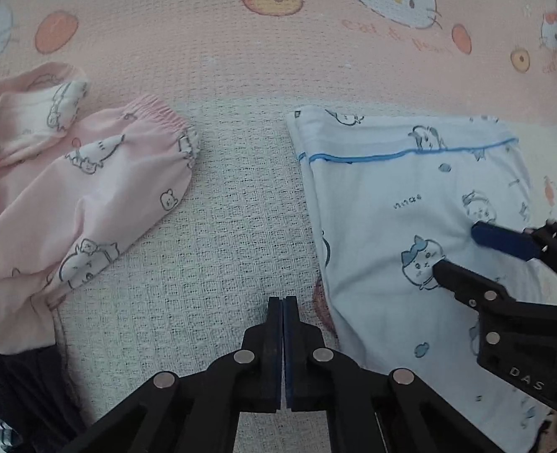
Say the depth of the spot at (247, 385). Measure in millimeters.
Roughly 66 millimetres
How far from the camera would you say the spot at (161, 244) is, in millimeters?
Roughly 129 millimetres
The spot at (293, 69) is how far from the camera, in millimeters?
Roughly 187 millimetres
Given the spot at (120, 337) and the spot at (346, 104), return the one closer to the camera.
The spot at (120, 337)
